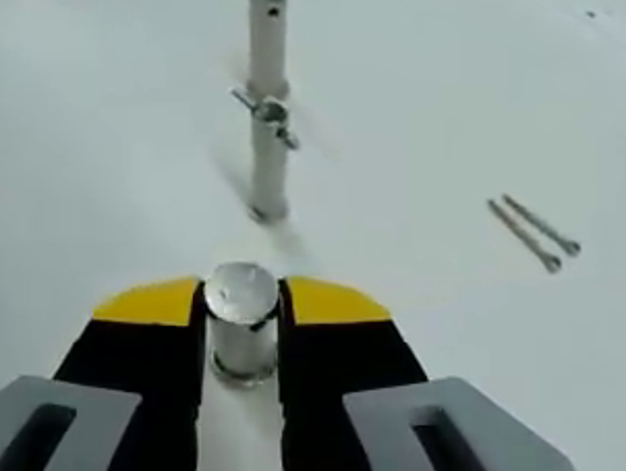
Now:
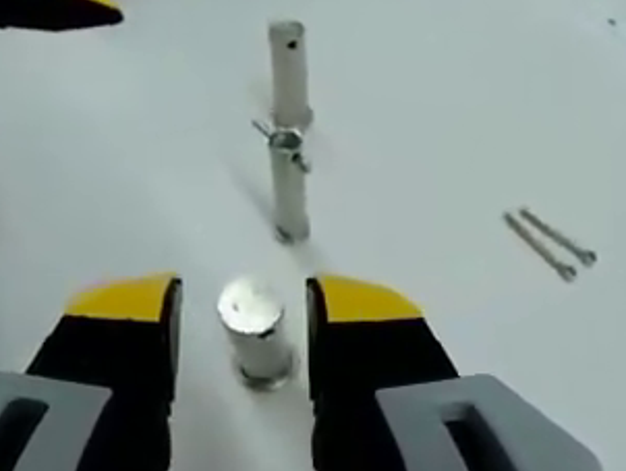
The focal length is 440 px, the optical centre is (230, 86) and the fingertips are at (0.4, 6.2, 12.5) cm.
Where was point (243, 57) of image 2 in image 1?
[213, 28]
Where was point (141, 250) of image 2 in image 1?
[106, 224]
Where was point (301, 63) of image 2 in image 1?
[281, 32]
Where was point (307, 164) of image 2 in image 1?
[294, 140]
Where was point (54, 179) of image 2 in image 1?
[14, 143]
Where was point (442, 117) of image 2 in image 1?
[423, 98]
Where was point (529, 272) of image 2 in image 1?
[513, 261]
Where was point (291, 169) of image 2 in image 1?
[274, 144]
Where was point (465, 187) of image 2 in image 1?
[447, 171]
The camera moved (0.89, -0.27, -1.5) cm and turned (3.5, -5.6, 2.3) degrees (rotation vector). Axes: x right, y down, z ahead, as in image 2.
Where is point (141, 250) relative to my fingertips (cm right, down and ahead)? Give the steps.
Match in image 1: (106, 224)
Lens distortion: too large to triangulate
Depth ~ 20.5 cm
Right of the camera ~ -4.4 cm
Down from the camera ~ 8.1 cm
From the fingertips = (right, down, depth) - fingertips = (-4.4, 8.1, 20.5) - (0.4, 6.2, 12.5) = (-4.8, 1.9, 8.0) cm
Is that point where the fingertips would close? no
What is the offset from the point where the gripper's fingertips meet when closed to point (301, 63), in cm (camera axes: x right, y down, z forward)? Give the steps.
Match in image 1: (281, 32)
Lens distortion: small
With the camera's turn undone = (281, 32) rotated by (-3.5, 5.6, -2.3) degrees = (323, 56)
Disparity in x = 323 - 301 = 22 px
Pixels from centre = 323 - 230 = 93 px
Depth = (focal length * move right - pixels from centre * move ahead) / disparity = (440 * 0.89 - 93 * (-1.5)) / 22 = (391.6 - (-139.5)) / 22 = 531.1 / 22 = 24.1 cm
Right of the camera = (x - centre x) * depth / focal length = (301 - 230) * 24.1 / 440 = 3.9 cm
Down from the camera = (y - centre y) * depth / focal length = (63 - 86) * 24.1 / 440 = -1.3 cm
From the fingertips = (right, down, depth) - fingertips = (3.9, -1.3, 24.1) - (0.4, 6.2, 12.5) = (3.5, -7.5, 11.6) cm
Is that point where the fingertips would close? no
